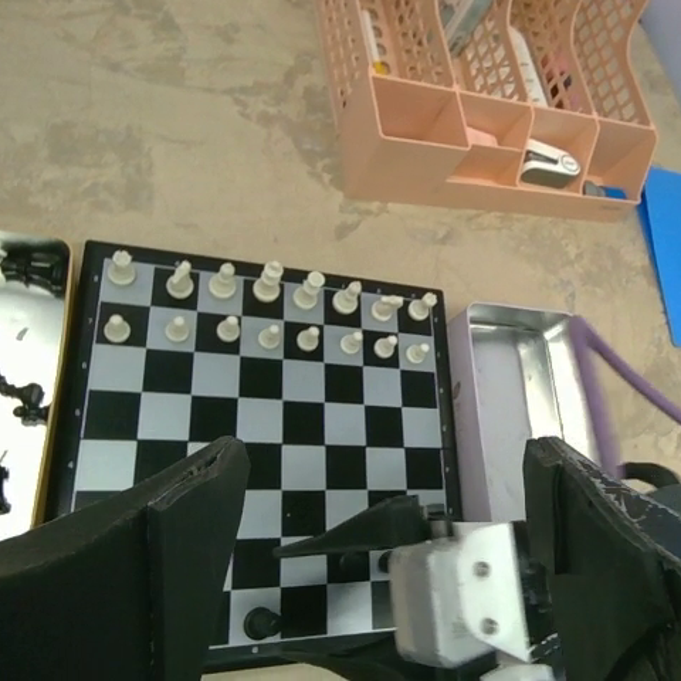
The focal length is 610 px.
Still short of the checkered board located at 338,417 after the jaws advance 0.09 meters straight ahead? yes
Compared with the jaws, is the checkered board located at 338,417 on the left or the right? left
